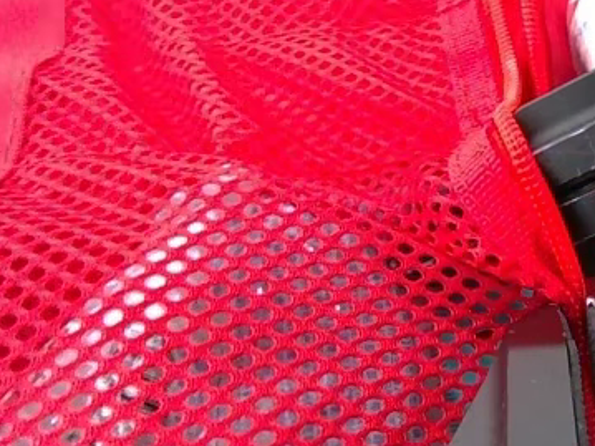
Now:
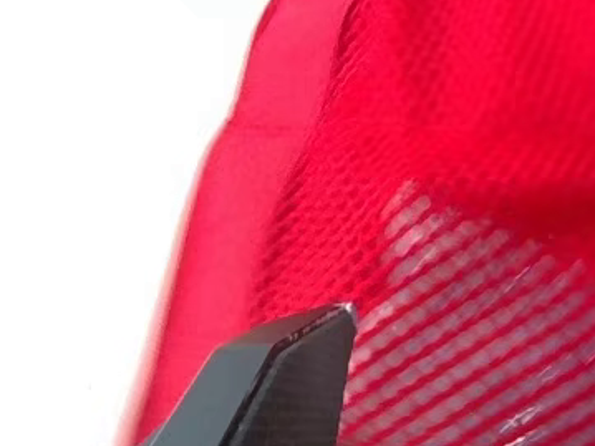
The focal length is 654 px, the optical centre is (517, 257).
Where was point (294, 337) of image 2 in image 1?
on the gripper
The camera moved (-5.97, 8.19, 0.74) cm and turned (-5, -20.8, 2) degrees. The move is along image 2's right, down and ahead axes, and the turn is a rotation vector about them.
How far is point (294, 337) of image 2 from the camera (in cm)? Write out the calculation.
In image 1: it moves with the camera, so can't triangulate
Depth ≈ 8.0 cm
